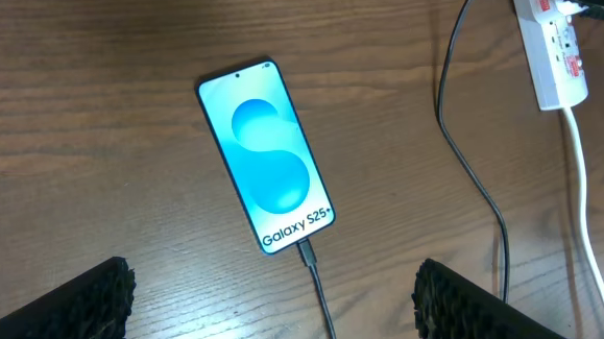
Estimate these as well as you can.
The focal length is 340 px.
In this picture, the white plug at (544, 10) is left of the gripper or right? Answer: I'd say right.
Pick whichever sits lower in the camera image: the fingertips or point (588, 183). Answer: In the camera image, the fingertips appear lower than point (588, 183).
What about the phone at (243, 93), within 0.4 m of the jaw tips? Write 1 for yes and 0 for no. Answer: 1
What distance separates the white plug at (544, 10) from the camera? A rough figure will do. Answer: 0.37 m or so.
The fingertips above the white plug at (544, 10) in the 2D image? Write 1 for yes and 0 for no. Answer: 0.
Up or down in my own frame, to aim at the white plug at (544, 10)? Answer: Direction: up.
